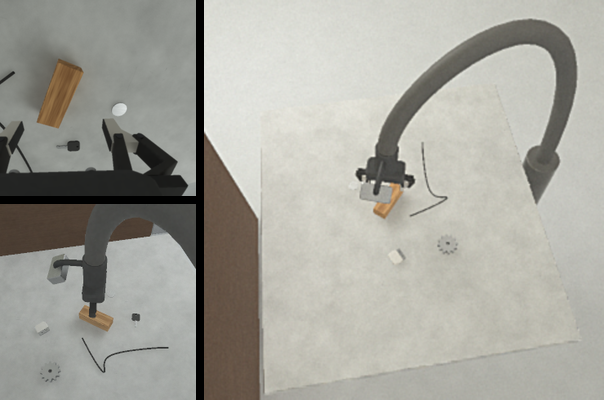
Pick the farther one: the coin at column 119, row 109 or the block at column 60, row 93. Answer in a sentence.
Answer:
Looking at the coin at column 119, row 109 and the block at column 60, row 93, the one further back is the coin.
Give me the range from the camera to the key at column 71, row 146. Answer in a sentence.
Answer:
The range from the camera to the key at column 71, row 146 is 238 millimeters.
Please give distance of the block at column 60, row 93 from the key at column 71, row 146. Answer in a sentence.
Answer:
A straight line from the block at column 60, row 93 to the key at column 71, row 146 would be 124 millimeters long.
